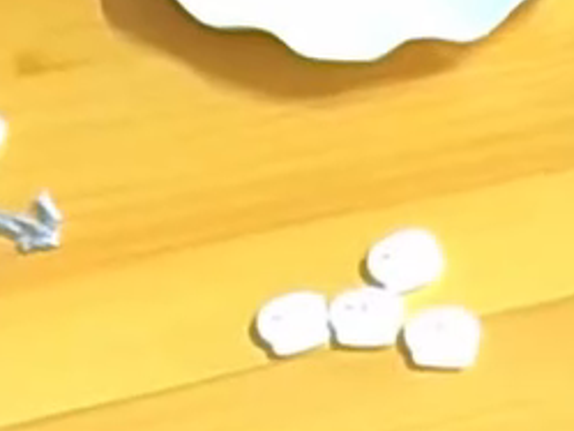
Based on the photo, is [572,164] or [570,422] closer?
[570,422]

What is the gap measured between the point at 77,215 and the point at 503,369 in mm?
150

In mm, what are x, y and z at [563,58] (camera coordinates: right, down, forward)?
(99, -56, 504)

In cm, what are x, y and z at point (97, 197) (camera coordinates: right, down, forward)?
(-6.3, -0.6, 47.8)

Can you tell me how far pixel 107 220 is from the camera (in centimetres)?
47.3

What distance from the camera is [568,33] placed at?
508 mm

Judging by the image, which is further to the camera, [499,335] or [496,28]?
[496,28]

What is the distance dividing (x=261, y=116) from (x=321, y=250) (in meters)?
0.060

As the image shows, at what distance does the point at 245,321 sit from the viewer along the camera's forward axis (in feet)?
1.470

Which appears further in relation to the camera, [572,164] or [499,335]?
[572,164]

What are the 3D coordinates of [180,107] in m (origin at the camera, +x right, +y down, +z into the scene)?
(-0.037, -0.038, 0.501)

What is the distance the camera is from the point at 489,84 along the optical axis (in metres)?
0.502

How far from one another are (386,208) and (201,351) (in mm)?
82

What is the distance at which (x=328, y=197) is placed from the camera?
48.1 cm

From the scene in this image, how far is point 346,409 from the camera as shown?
436mm

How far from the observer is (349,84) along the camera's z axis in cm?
50.5

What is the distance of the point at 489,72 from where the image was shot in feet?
1.655

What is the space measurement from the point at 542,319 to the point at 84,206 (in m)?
0.156

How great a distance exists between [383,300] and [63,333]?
0.102 metres

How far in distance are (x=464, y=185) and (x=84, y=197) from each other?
0.129m

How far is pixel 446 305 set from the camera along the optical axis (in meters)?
0.446
